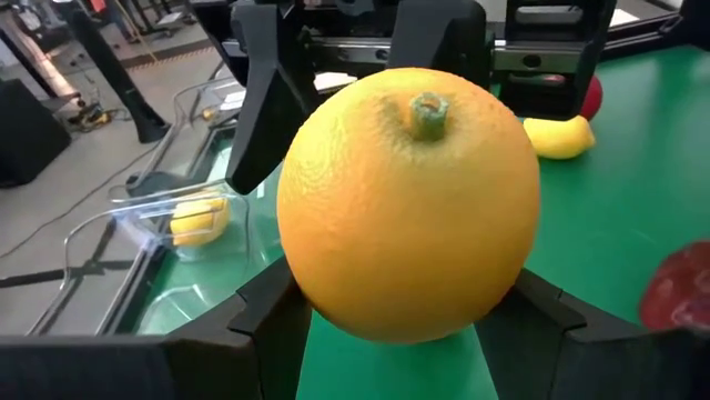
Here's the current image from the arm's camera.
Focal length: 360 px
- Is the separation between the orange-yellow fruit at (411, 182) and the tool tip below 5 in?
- yes
